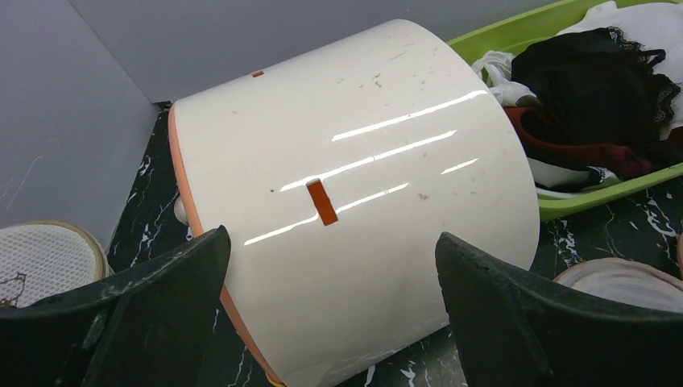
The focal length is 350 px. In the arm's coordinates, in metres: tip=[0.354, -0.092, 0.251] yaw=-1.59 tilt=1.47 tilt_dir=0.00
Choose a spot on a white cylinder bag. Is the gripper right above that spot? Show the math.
White cylinder bag: pixel (347, 152)
Going straight down, the gripper lands at: (337, 258)
Gap right in the image ≈ 0.008 m
Gap up in the image ≈ 0.048 m
Image right, in the arm's axes = (cos(yaw), sin(yaw)) = (cos(-1.59), sin(-1.59)) = (-0.019, -1.000)
Image up, in the arm's axes = (-sin(yaw), cos(yaw)) = (1.000, -0.019)
Move = gap right × image right + gap up × image up = 0.008 × (-0.019, -1.000) + 0.048 × (1.000, -0.019) = (0.048, -0.009) m
New position = tip + move = (0.354, -0.092) + (0.048, -0.009) = (0.402, -0.101) m
Length of the move = √(0.048² + (-0.009)²) = 0.049 m
Lined up (within 0.02 m)? 0.049 ≥ 0.02, so no
